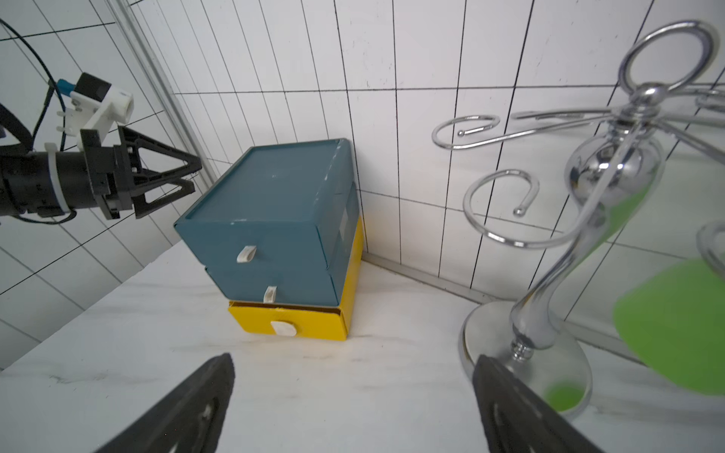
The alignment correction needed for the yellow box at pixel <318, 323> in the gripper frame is 6 centimetres left and 21 centimetres down.
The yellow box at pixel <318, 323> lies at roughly 39 centimetres from the camera.
